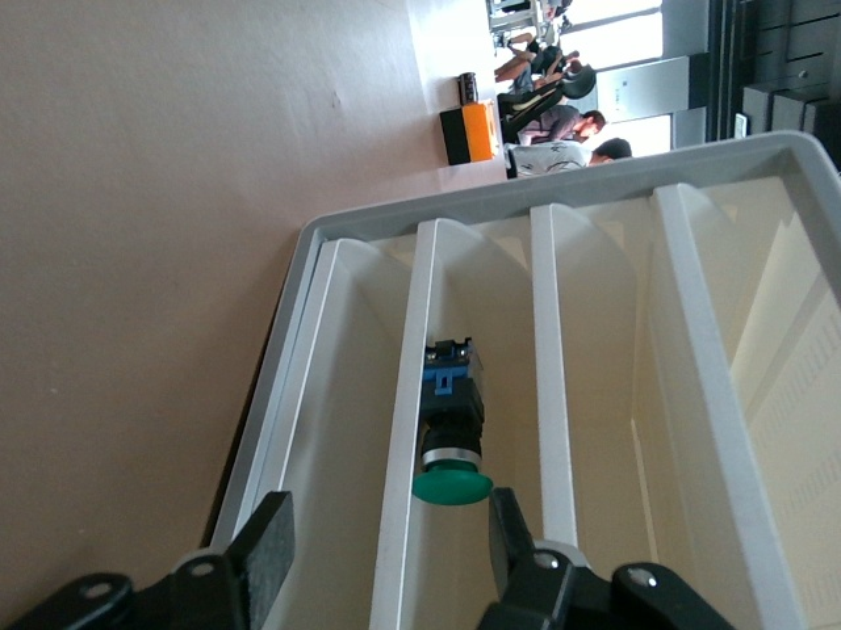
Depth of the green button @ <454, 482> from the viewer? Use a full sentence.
The camera is separated from the green button @ <454, 482> by 23.6 centimetres.

